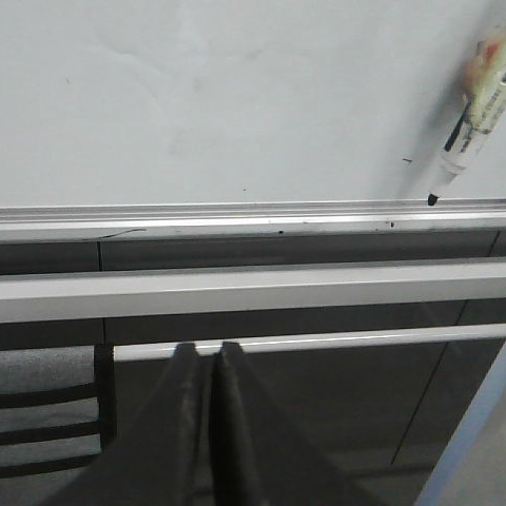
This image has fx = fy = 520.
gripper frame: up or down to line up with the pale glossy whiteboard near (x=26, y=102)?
Up
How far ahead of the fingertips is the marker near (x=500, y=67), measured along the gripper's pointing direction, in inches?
~5.5 inches
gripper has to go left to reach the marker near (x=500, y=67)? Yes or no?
No
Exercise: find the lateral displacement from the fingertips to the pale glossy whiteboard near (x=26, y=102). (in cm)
7.7 centimetres to the left
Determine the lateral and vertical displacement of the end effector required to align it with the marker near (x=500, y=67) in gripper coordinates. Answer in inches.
5.0 inches to the right, 2.3 inches up
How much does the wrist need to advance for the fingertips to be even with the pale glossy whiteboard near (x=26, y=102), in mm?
~137 millimetres
